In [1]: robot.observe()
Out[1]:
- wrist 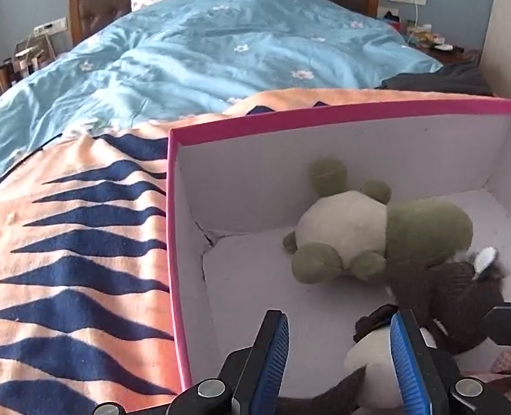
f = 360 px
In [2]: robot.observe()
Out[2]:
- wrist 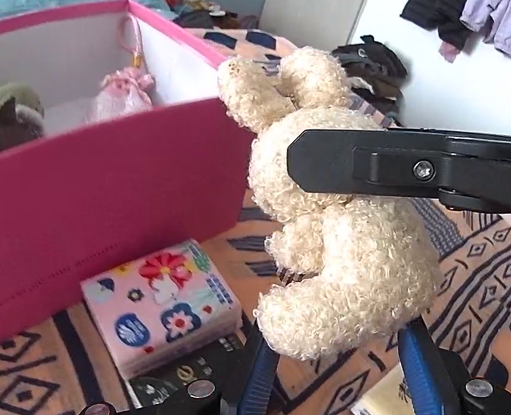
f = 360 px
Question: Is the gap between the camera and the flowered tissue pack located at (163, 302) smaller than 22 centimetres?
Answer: Yes

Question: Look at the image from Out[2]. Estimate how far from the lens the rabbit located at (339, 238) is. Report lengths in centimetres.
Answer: 10.1

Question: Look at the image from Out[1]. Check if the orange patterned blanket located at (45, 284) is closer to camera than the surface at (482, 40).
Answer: Yes

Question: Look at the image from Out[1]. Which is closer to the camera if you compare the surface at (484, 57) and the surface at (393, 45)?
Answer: surface at (393, 45)

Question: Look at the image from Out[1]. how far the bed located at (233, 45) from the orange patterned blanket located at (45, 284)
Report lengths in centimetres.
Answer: 107.1

